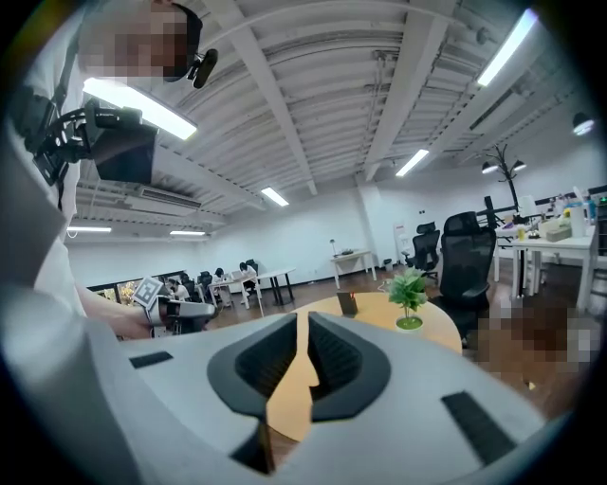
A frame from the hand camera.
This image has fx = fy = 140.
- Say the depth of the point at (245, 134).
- 1.78 meters
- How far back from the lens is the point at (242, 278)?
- 3.71 meters
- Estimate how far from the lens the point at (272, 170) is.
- 3.00 meters
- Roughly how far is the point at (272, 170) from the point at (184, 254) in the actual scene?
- 4.83 meters
